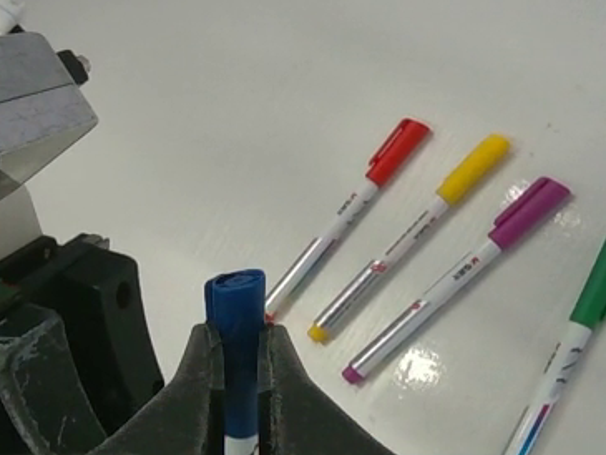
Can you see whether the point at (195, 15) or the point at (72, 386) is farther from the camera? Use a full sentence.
In this photo, of the point at (195, 15) and the point at (72, 386), the more distant one is the point at (195, 15).
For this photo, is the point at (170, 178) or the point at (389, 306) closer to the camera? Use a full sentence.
From the camera's viewpoint, the closer of the point at (170, 178) and the point at (389, 306) is the point at (389, 306).
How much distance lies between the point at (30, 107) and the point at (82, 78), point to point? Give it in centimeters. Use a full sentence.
The real-world distance between the point at (30, 107) and the point at (82, 78) is approximately 2.8 centimeters.
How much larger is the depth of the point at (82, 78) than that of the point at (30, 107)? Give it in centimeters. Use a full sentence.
How much farther the point at (82, 78) is than the point at (30, 107) from the camera: 2.6 centimeters.
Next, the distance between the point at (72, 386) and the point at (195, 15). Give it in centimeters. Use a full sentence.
The distance separating the point at (72, 386) and the point at (195, 15) is roughly 38.4 centimeters.
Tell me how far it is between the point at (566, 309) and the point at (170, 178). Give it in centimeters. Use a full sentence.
In the real scene, the point at (566, 309) and the point at (170, 178) are separated by 26.1 centimeters, point to point.
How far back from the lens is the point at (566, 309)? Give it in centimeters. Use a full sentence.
Measured from the camera, the point at (566, 309) is 30.5 centimeters away.
